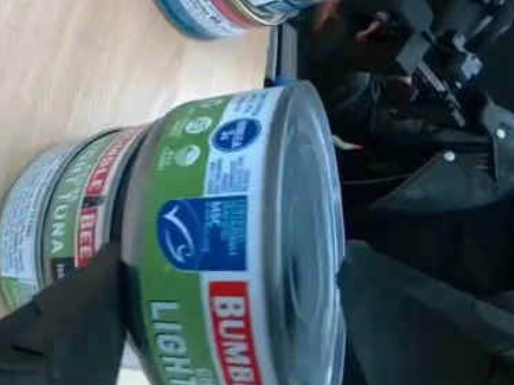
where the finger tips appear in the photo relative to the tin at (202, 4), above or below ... Below.
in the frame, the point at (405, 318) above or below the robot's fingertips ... Below.
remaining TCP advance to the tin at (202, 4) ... 5 in.
